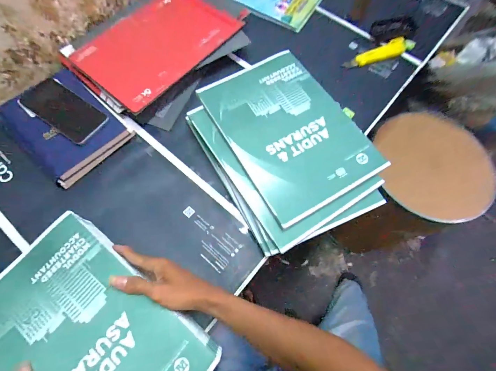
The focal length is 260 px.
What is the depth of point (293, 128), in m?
0.468
